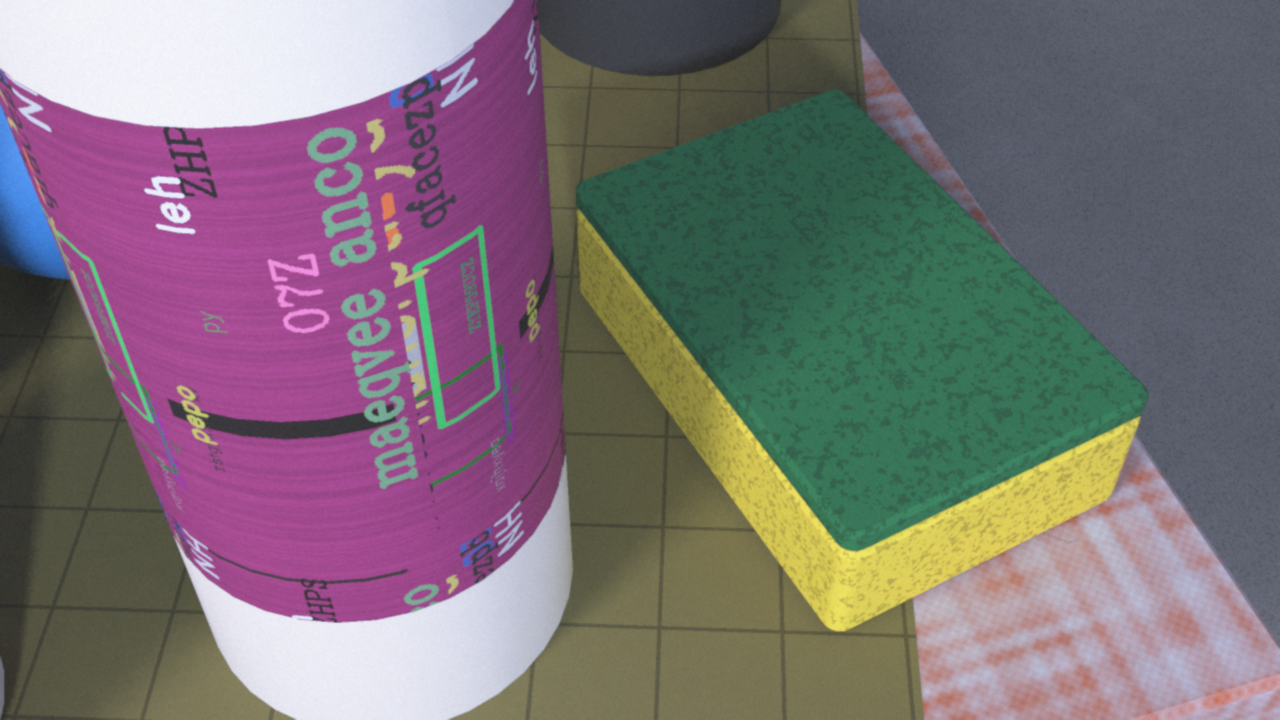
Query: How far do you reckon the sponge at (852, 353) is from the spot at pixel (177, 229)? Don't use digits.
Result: sixteen centimetres
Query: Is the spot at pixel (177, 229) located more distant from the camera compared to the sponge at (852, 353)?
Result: no
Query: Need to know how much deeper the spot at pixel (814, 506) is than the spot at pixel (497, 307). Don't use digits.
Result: six centimetres
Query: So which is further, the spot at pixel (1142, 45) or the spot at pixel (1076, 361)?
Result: the spot at pixel (1142, 45)
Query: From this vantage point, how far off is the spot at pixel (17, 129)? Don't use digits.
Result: twenty centimetres
